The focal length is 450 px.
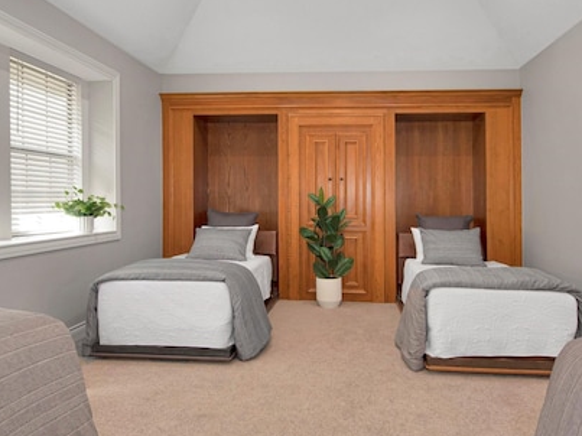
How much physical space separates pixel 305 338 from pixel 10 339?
2.54 meters

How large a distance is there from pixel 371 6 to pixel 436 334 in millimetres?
3392

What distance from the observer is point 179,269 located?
3.27 metres

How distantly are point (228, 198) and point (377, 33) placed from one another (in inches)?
102

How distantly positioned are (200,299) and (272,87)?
2.91 meters

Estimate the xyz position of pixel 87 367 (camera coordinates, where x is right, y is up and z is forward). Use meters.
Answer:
(-1.41, -1.04, 3.15)

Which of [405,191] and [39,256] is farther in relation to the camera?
[405,191]

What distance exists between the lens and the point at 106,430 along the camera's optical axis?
2212 mm

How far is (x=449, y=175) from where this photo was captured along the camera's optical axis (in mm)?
5478

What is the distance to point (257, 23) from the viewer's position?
4830 millimetres

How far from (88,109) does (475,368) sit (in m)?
3.95

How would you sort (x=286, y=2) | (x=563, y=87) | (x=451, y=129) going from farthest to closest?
(x=451, y=129) > (x=286, y=2) > (x=563, y=87)

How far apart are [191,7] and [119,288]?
3.01 meters

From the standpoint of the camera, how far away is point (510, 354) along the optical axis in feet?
9.32

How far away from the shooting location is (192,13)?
481 centimetres

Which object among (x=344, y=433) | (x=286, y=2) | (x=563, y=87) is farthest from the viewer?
(x=286, y=2)

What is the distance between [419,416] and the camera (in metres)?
2.30

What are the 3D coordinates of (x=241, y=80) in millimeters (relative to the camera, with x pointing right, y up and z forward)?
(-549, 1562, 5212)

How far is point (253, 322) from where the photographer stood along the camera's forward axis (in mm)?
3325

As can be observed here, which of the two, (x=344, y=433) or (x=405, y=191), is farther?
(x=405, y=191)

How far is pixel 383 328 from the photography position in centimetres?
400

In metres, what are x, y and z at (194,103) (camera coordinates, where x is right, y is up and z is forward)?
(-1.10, 1.31, 5.25)

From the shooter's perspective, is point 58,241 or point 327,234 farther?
point 327,234
